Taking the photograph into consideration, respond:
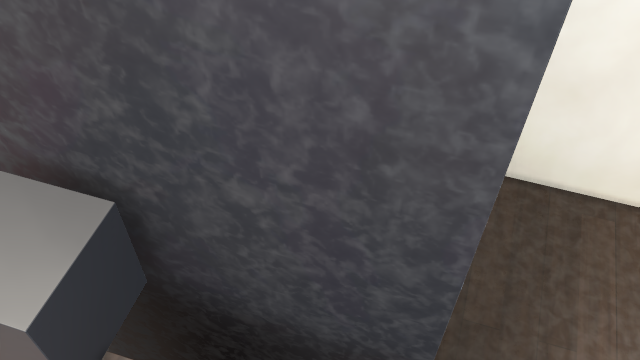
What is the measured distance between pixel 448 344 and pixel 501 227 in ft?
1.72

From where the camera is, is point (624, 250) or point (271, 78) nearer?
point (271, 78)

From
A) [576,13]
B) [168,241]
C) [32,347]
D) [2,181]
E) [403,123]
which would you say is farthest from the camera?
[576,13]

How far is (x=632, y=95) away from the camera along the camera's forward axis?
1.89 m

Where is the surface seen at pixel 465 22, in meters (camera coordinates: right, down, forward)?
(0.147, -0.159, 0.597)

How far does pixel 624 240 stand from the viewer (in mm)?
2129

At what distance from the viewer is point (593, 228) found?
2.16 metres

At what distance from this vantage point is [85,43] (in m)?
0.79

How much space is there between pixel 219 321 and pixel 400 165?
73.6 centimetres

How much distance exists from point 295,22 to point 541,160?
176.7 centimetres

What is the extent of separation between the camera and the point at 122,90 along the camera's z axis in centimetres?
84.3

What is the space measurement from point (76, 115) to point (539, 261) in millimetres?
1667

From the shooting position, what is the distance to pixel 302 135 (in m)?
0.80

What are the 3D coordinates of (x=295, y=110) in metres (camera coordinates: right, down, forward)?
(-0.032, -0.090, 0.765)

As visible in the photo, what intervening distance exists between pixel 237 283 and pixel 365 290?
27.8cm

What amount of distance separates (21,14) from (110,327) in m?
0.55

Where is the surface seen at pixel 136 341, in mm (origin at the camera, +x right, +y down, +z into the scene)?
(-502, 442, 1614)

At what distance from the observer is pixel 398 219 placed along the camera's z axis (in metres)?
0.87

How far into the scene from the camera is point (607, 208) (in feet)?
7.29

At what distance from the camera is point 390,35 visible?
25.03 inches

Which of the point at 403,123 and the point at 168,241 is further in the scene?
the point at 168,241

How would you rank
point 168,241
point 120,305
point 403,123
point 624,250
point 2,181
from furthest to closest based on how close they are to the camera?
point 624,250 > point 168,241 > point 120,305 > point 2,181 > point 403,123

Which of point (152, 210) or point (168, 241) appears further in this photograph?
point (168, 241)
